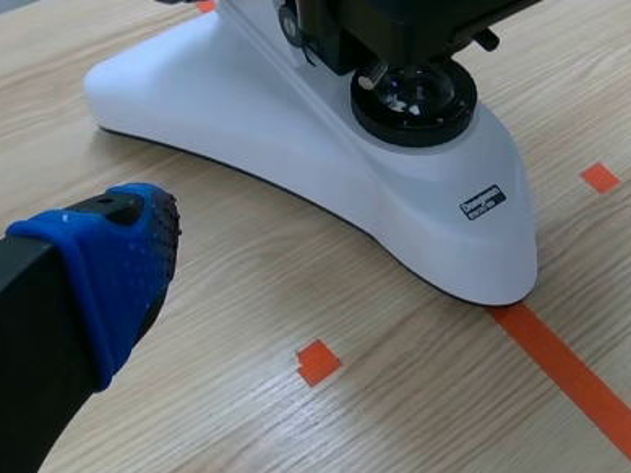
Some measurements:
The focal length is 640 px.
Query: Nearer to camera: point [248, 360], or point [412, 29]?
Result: Point [412, 29]
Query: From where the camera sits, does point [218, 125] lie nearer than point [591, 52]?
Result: Yes
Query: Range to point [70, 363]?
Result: 9 cm
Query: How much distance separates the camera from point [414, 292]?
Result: 35 cm
